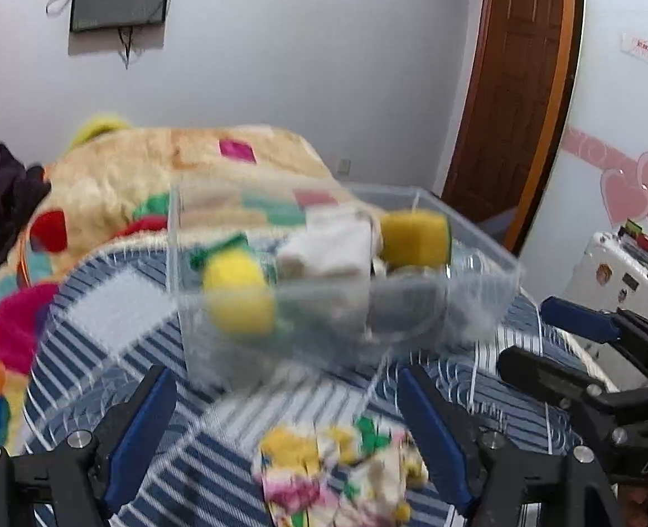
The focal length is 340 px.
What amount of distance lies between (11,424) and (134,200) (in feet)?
1.484

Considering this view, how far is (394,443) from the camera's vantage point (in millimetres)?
161

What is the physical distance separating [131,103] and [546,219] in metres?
1.789

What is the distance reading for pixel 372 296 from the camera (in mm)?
187

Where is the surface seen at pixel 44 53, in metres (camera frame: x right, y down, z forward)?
(-1.083, -0.880, 0.834)

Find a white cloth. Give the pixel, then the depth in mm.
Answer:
[333, 253], 199 mm

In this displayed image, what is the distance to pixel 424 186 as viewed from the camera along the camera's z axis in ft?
7.899

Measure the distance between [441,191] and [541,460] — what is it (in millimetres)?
2553

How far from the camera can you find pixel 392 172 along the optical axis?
2.177 metres

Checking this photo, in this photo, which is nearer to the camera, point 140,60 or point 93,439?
point 93,439

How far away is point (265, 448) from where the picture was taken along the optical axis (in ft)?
0.501

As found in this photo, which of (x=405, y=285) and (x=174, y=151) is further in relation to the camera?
(x=174, y=151)

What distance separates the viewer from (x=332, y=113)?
1724 mm

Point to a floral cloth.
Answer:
(337,483)

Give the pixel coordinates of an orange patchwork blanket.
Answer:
[187, 176]

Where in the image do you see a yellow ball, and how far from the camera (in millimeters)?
(237, 292), 155 millimeters

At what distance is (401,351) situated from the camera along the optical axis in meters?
0.240

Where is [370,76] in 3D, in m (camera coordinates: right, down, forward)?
(0.276, -1.036, 1.695)

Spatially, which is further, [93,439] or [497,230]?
[497,230]

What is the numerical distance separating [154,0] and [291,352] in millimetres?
1457

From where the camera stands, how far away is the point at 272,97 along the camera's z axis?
151.2 cm

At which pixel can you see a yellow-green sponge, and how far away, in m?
(414, 238), 0.211 m

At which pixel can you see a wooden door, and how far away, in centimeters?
[516, 86], 165.6 centimeters
